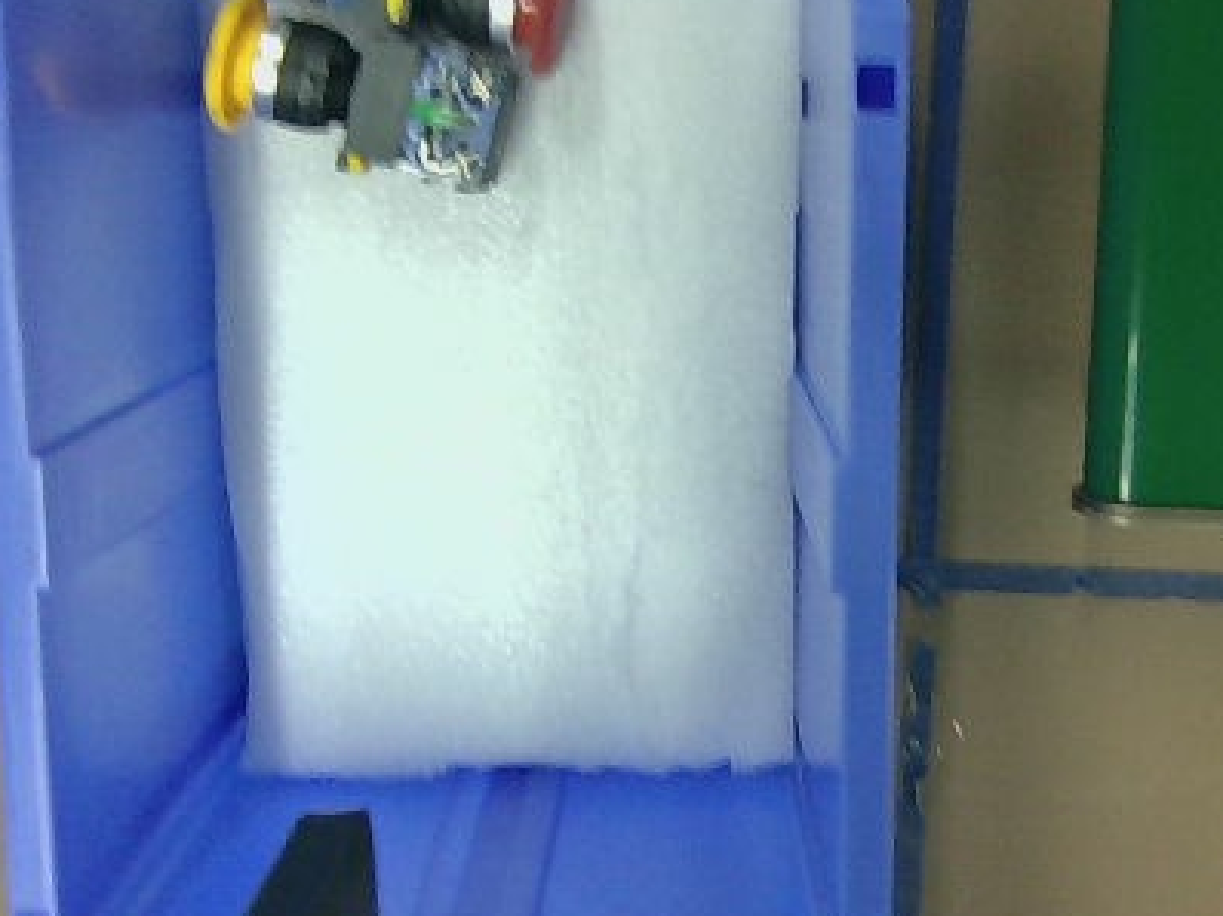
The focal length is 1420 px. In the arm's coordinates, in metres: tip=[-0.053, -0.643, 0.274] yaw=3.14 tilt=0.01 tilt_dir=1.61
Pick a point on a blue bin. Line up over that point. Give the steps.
Blue bin: pixel (66, 198)
Going straight down, the gripper lands at: (731, 432)
Error right in the picture: about -0.154 m
Error up in the picture: about 0.070 m
Picture right, in the arm's axes = (cos(yaw), sin(yaw)) = (cos(3.14), sin(3.14)) = (-1.000, 0.002)
Picture up, in the arm's axes = (-sin(yaw), cos(yaw)) = (-0.002, -1.000)
Move = error right * picture right + error up * picture up = -0.154 * (-1.000, 0.002) + 0.070 * (-0.002, -1.000) = (0.154, -0.070) m
Target = tip + move = (-0.053, -0.643) + (0.154, -0.070) = (0.101, -0.713) m
Length of the move = sqrt(0.154^2 + (-0.070)^2) = 0.169 m
Already lined up (within 0.02 m)? 0.169 >= 0.02, so no
